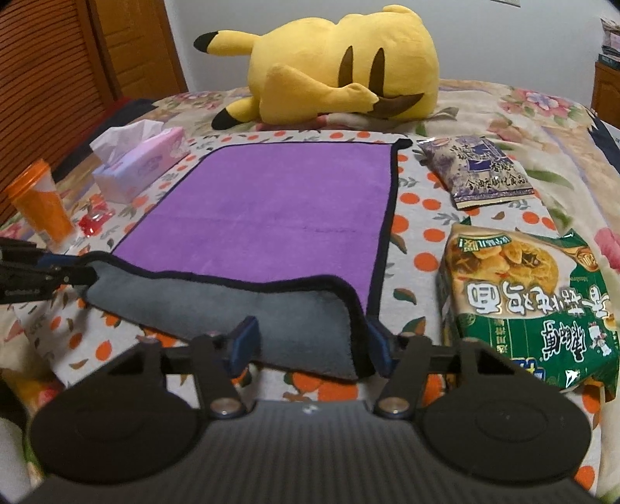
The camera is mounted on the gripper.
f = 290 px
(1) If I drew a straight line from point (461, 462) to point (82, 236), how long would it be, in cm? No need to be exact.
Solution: 48 cm
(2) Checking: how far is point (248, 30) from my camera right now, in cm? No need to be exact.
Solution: 126 cm
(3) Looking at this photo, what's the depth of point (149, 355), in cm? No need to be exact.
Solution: 7 cm
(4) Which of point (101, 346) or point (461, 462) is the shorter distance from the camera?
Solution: point (461, 462)
